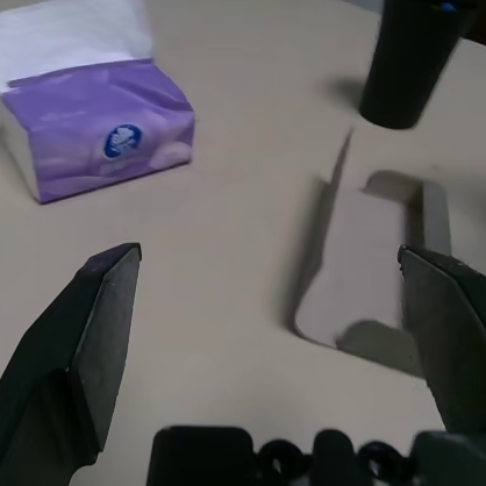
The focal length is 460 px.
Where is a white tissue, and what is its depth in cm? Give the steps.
Position in the image: (100, 26)
Opposite edges: (53, 0), (68, 68)
Size in pixels = √((68 − 53)² + (68 − 0)²) = 70 px
Physical size ≈ 4.4 cm
Distance from the camera = focal length × physical size ÷ size in pixels = 460 × 4.4 ÷ 70 = 28.9 cm
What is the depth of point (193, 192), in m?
0.333
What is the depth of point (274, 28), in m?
0.641
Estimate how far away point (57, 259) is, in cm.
26.9
